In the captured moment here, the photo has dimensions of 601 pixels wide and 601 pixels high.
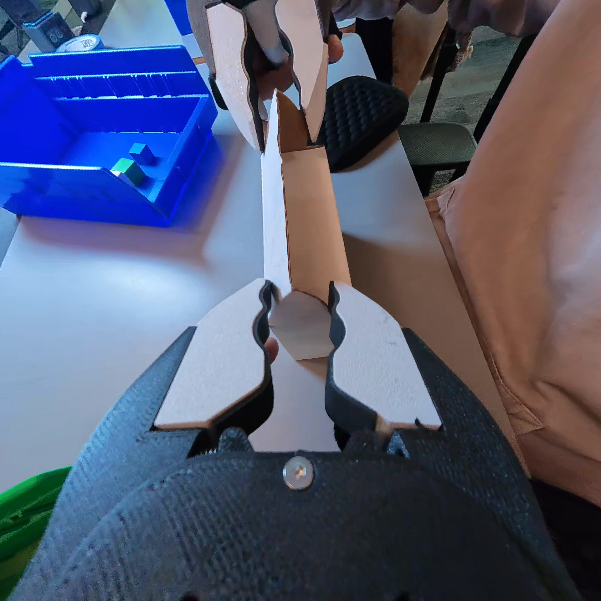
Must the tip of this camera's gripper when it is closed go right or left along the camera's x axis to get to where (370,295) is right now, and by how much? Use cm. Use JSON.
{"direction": "right", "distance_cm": 7.4}

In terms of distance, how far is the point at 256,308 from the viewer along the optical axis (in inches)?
4.07

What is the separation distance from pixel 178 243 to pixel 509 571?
360 mm

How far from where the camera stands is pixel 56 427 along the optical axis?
0.811ft

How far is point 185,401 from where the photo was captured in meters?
0.067

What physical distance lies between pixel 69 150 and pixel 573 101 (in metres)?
0.655

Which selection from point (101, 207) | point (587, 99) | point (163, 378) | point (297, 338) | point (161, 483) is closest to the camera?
point (161, 483)

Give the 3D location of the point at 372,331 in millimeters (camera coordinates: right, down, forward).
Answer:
(26, 11, 92)

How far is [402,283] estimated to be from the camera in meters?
0.266

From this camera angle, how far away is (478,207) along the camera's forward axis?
0.243m

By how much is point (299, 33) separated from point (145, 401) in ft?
0.770

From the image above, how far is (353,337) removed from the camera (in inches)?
3.52

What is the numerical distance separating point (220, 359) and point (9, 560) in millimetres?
317

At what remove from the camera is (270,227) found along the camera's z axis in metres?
0.152

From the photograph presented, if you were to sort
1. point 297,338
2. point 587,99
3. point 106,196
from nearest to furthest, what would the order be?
point 297,338 < point 587,99 < point 106,196

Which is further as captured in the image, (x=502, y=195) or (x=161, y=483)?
(x=502, y=195)

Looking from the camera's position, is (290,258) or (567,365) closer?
(290,258)

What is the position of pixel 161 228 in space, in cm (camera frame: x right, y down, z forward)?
(-18.6, -9.7, 33.7)

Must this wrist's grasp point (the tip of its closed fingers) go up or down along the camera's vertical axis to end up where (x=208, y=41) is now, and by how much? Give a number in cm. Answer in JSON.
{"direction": "up", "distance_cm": 17.2}

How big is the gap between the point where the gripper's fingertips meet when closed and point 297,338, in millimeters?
42

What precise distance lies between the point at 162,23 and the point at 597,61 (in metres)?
0.806

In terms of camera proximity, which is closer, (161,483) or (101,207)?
(161,483)

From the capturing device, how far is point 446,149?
1.308 feet

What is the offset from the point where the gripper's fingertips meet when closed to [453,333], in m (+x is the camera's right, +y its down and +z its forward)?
(0.145, 0.041, 0.095)

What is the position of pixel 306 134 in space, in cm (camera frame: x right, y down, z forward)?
(0.5, -12.6, 19.0)

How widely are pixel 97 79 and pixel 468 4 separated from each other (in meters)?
0.492

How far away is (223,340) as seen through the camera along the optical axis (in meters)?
0.088
